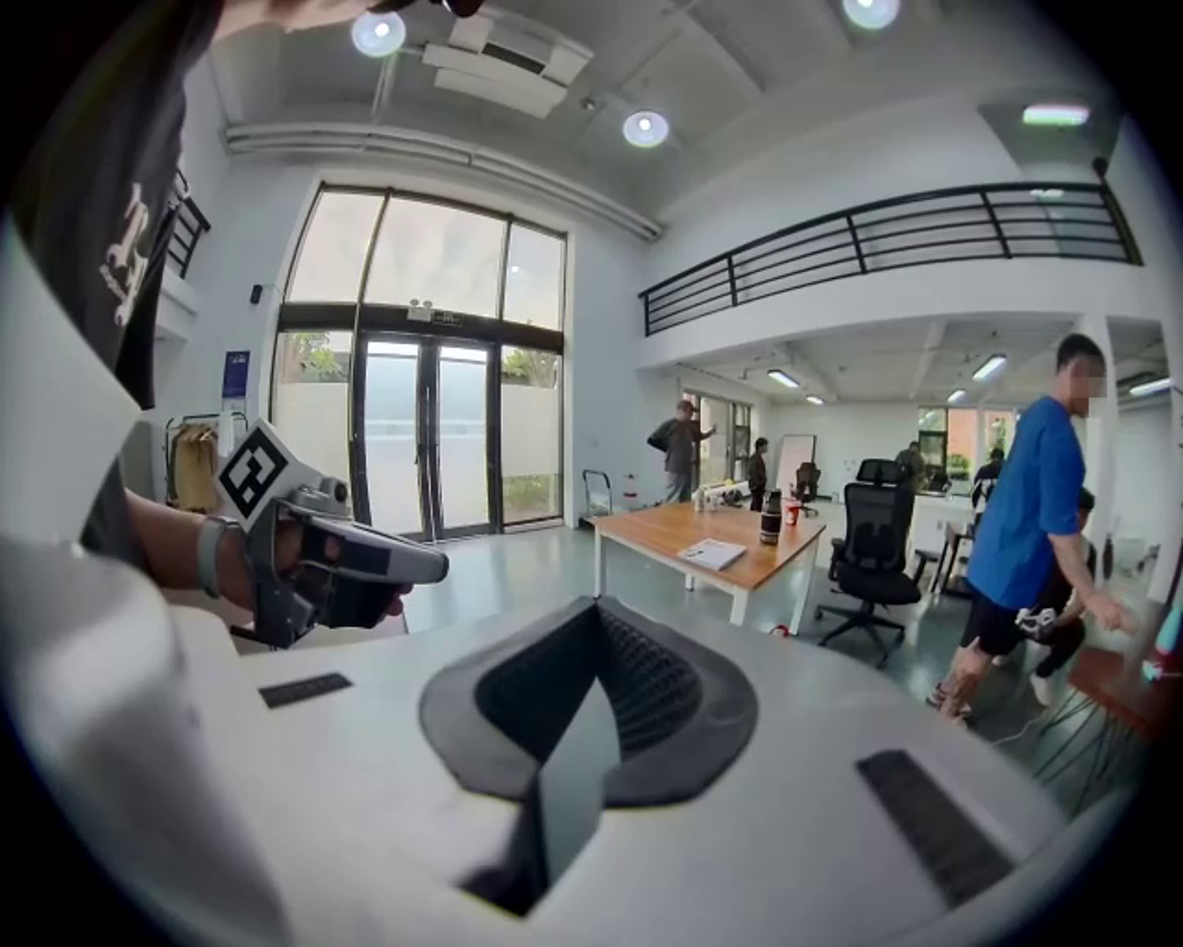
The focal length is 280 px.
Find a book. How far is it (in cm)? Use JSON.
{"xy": [712, 553], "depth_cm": 105.2}
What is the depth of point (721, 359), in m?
4.34
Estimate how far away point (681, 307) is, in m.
3.68
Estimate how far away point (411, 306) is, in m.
2.62
